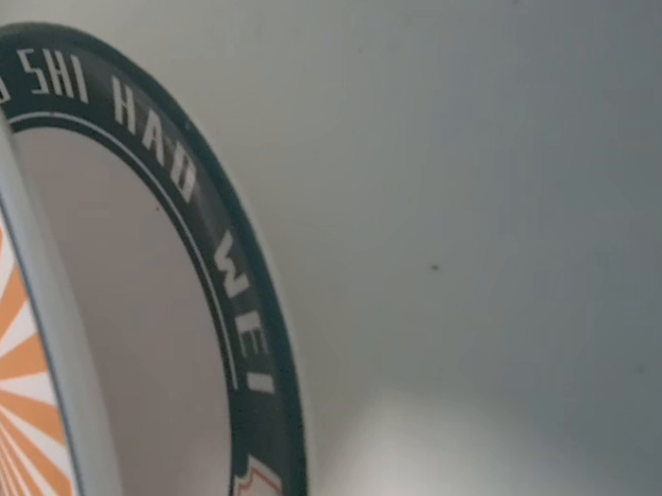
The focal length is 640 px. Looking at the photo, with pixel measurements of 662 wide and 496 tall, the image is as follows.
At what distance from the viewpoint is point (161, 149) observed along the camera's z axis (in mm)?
111

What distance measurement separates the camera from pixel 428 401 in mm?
112

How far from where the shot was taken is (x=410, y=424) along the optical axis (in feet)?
0.373

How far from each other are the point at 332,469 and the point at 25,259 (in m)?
0.072

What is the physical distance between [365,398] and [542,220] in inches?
1.53

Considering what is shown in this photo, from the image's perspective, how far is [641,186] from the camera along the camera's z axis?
9.6 cm

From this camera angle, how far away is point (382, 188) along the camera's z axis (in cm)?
11.1

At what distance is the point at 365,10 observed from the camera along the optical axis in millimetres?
107

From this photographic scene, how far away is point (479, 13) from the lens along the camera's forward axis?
100mm

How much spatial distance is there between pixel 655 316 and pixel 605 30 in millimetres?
34

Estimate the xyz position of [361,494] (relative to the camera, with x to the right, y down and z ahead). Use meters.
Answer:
(0.004, 0.040, 0.119)

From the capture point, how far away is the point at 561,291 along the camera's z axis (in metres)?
0.101

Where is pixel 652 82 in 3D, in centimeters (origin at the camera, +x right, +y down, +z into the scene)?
(3.6, -1.9, 9.4)

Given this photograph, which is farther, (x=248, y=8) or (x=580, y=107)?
(x=248, y=8)

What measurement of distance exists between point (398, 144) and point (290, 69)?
0.023 meters

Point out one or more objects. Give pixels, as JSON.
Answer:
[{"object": "green-lettered plate", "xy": [145, 305]}]
